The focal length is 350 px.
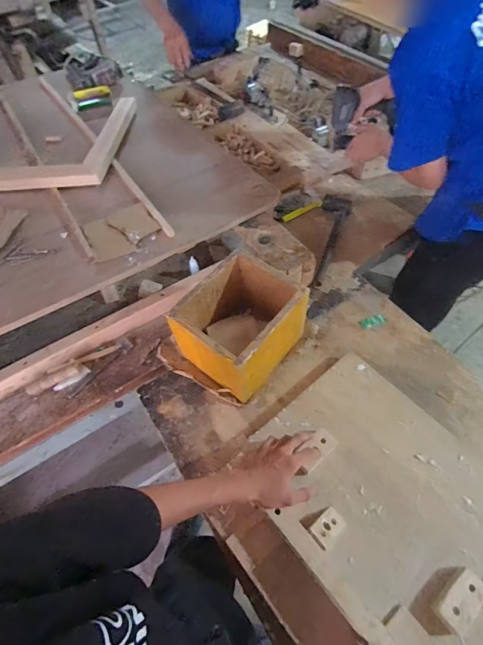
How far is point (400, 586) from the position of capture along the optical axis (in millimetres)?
526

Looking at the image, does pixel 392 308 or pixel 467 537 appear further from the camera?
pixel 392 308

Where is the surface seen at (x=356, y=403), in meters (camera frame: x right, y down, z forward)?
(0.222, 0.157, 0.685)

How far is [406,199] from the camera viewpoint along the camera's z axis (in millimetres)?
1107

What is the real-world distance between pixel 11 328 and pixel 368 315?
77.1 cm

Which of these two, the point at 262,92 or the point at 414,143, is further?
the point at 262,92

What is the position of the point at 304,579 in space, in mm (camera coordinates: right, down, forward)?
(99, 402, 555)

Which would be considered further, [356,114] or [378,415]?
[356,114]

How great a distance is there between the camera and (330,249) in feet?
3.065

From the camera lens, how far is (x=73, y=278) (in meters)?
0.782

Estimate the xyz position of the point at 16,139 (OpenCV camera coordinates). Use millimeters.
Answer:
(-680, -554, 1071)

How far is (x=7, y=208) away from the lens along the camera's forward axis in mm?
915

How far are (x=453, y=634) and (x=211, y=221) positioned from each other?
0.860 m

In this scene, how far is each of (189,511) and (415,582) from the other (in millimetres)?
359

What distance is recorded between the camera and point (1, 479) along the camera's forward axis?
74.9cm

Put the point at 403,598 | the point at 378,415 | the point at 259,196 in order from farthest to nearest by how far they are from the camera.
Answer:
the point at 259,196, the point at 378,415, the point at 403,598

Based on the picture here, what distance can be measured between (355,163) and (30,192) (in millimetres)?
955

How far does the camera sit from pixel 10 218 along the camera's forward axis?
0.897m

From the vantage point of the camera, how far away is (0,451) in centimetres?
71.6

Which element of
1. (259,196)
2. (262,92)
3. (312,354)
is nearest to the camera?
(312,354)

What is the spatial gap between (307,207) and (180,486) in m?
0.868

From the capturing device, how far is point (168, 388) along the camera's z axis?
0.756m

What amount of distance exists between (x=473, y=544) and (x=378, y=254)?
28.02 inches
